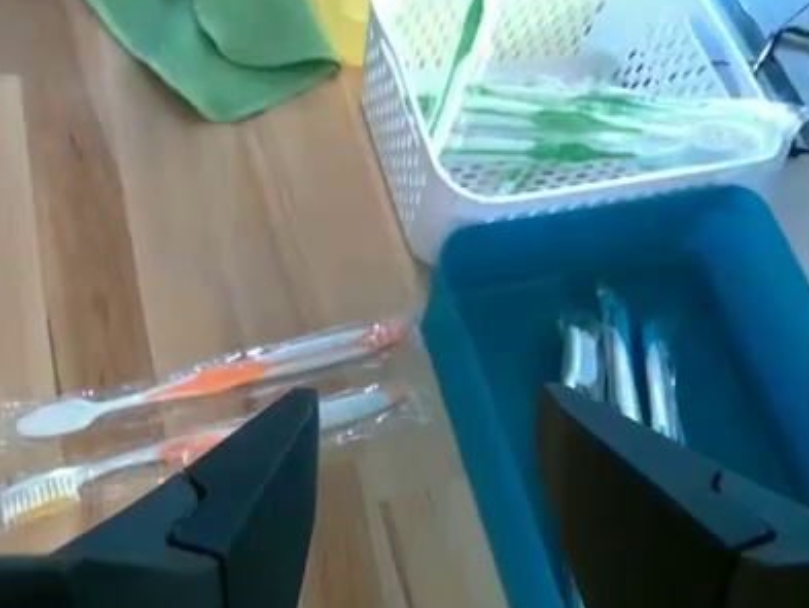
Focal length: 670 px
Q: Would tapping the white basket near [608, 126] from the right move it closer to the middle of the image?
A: yes
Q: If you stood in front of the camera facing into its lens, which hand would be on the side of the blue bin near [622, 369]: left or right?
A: left
